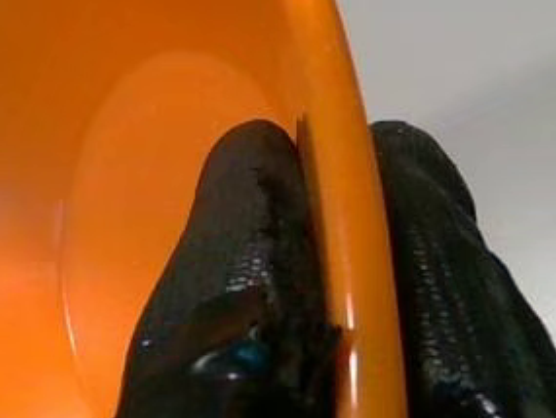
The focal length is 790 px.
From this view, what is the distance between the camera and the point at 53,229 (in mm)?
187

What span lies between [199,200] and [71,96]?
0.099m

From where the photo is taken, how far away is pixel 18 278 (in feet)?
0.625

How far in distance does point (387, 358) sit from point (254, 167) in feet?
0.073

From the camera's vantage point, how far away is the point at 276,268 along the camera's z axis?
2.53 inches

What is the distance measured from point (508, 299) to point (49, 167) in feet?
0.443

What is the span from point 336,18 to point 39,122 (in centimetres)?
12.5

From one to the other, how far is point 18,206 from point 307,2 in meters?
0.141

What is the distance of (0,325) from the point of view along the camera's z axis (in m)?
0.190

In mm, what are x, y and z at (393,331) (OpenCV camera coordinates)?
(9, 9, 64)

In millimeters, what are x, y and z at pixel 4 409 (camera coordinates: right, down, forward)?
(-62, 45, 186)

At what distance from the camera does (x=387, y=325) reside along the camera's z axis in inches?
2.49

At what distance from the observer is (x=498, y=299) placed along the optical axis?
67 mm

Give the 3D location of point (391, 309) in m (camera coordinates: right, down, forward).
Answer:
(0.009, 0.008, 0.064)

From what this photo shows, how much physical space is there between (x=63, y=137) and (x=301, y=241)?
0.395 ft

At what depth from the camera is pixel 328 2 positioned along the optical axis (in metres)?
0.064

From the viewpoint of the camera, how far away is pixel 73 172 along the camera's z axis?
179mm

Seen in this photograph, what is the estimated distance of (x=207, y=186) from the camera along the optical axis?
78 millimetres
